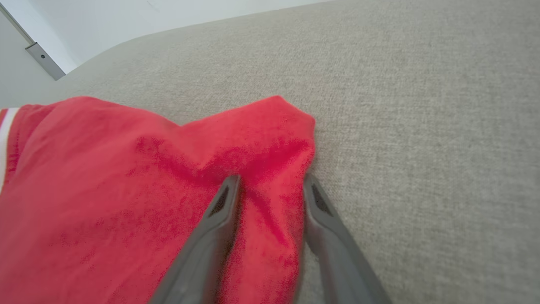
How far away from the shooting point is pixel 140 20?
696 mm

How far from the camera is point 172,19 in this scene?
0.654 meters

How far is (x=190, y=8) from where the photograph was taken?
2.011 ft

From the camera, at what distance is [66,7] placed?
78.0cm

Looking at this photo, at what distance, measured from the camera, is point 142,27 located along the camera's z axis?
2.341ft
